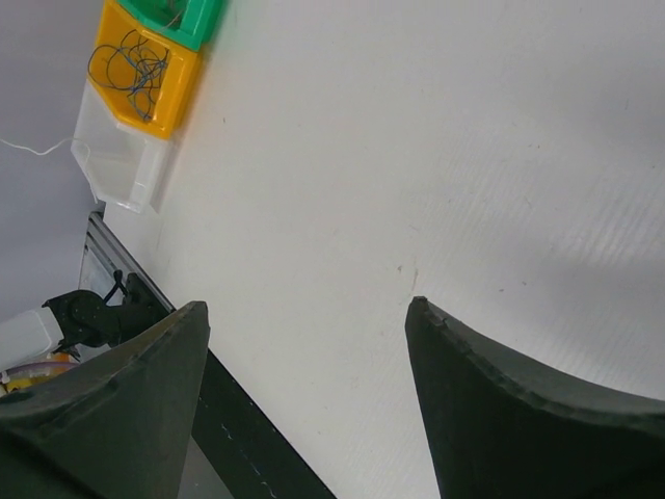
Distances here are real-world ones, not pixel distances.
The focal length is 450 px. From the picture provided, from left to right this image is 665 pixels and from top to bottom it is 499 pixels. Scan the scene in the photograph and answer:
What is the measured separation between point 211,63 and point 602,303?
0.503 meters

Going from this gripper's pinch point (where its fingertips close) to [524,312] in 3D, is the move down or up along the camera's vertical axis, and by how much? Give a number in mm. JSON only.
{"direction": "down", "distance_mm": 25}

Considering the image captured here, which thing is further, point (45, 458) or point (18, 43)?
point (18, 43)

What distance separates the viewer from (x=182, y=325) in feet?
0.380

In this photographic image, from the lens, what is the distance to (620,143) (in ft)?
0.915

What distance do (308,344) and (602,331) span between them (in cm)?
26.2

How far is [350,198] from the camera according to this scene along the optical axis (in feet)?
1.370

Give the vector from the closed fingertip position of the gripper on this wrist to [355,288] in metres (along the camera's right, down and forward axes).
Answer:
(0.029, 0.017, 0.266)

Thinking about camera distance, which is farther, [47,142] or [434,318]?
[47,142]

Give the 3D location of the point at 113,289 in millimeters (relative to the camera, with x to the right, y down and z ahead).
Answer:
(-374, 68, 747)

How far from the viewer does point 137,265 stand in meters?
0.710

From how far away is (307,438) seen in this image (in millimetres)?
458

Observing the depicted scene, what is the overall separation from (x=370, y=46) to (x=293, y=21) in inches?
4.47

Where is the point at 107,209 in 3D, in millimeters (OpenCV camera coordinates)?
(-403, -71, 782)

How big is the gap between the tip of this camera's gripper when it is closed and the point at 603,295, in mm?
223

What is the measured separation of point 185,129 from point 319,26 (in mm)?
256

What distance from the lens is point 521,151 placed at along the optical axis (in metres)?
0.317

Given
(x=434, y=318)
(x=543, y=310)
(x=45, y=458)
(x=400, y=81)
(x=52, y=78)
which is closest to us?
(x=45, y=458)

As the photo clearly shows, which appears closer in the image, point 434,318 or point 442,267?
point 434,318

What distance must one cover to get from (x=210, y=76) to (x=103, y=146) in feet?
0.780

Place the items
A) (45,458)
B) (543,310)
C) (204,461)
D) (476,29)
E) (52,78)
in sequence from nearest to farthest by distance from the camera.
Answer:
1. (45,458)
2. (543,310)
3. (476,29)
4. (204,461)
5. (52,78)

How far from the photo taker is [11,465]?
0.165 ft

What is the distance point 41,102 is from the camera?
27.44 inches

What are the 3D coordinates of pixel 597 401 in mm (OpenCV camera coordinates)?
(39, 22, 67)

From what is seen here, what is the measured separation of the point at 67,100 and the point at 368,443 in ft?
2.321

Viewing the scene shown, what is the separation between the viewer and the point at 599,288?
287 mm

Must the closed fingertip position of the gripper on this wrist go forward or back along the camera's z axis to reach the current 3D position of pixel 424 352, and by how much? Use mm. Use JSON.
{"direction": "back", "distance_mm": 21}
